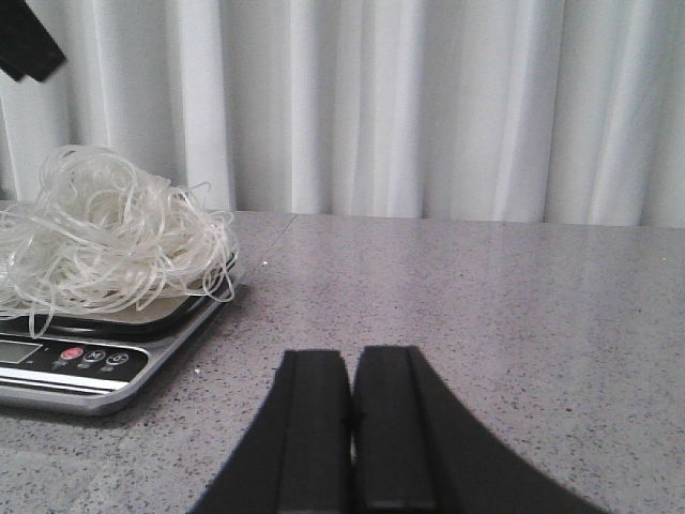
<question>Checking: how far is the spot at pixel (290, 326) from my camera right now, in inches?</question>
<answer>16.1 inches</answer>
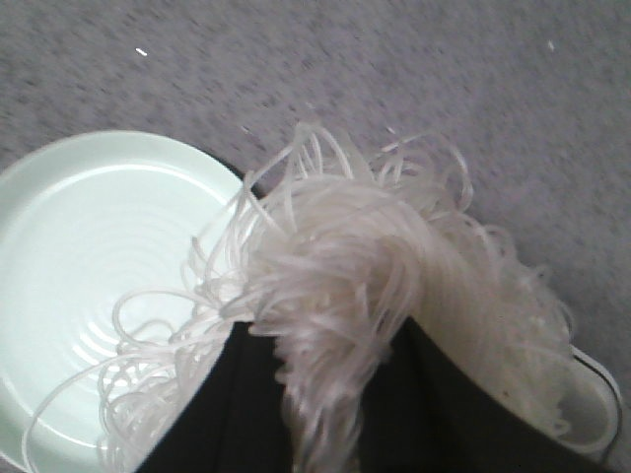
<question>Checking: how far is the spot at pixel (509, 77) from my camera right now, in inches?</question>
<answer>12.4 inches</answer>
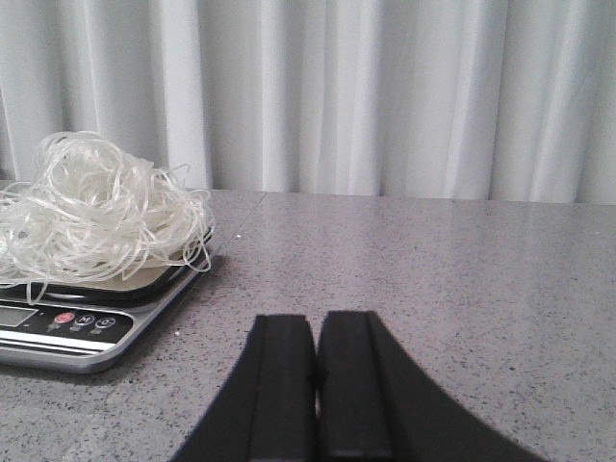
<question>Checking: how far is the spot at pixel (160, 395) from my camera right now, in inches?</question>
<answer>11.0 inches</answer>
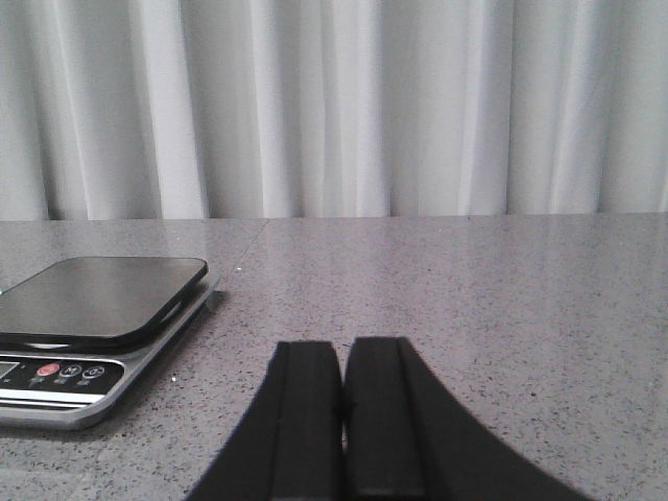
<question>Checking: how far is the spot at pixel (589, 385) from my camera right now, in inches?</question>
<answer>12.9 inches</answer>
